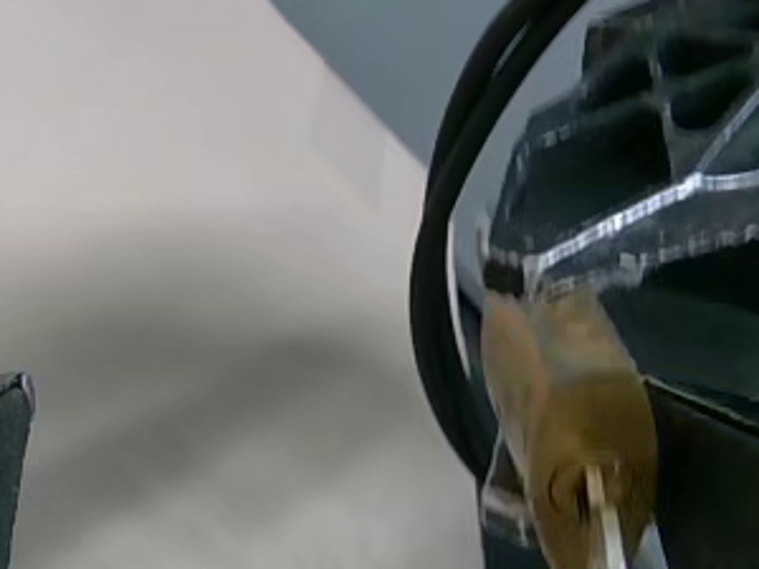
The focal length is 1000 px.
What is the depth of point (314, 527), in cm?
33.0
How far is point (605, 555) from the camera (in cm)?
9.0
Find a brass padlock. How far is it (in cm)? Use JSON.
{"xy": [565, 388], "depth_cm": 9.4}
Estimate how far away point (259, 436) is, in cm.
33.5
